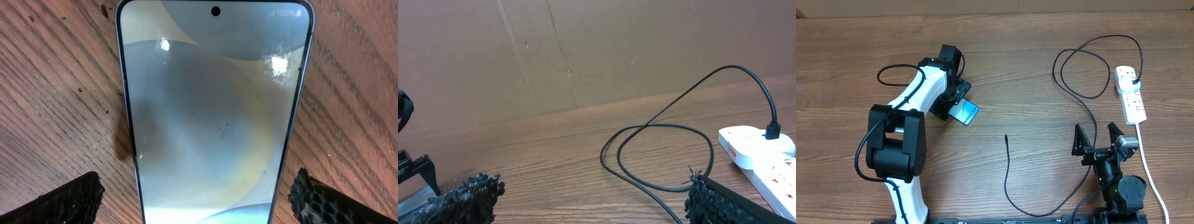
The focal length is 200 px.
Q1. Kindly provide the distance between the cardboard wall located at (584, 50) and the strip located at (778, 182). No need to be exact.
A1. 50 cm.

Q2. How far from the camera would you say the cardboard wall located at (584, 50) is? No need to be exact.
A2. 59 cm.

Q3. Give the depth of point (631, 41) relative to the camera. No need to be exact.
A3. 56 cm.

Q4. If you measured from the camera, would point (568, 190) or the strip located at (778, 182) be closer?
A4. The strip located at (778, 182).

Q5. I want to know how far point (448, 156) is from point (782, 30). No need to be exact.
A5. 96 cm.

